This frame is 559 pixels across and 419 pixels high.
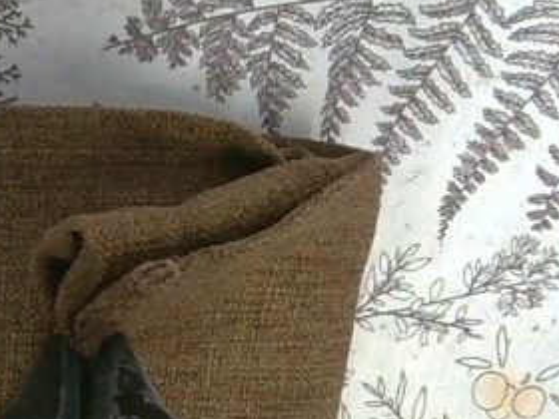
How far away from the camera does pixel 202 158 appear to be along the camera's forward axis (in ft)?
0.551

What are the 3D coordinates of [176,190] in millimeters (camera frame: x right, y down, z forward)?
(-20, -4, 166)

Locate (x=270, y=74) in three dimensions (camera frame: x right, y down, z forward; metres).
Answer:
(-0.003, -0.027, 0.180)

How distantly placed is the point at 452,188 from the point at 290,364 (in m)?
0.059

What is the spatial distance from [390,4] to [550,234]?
0.064m

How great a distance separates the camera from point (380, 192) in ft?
0.549

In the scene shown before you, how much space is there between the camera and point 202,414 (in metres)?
0.154

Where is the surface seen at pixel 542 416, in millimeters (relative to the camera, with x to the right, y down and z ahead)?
(59, 49, 216)

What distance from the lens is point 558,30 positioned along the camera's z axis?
0.651ft

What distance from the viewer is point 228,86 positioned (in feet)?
0.585

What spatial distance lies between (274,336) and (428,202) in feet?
0.179

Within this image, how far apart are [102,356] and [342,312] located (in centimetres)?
5.5

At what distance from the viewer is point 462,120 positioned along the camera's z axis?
0.196 meters

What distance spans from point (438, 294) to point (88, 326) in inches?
3.64

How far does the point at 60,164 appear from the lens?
158 mm

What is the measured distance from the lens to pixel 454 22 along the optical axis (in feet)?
0.626

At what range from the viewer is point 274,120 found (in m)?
0.183

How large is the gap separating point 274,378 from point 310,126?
0.054 m
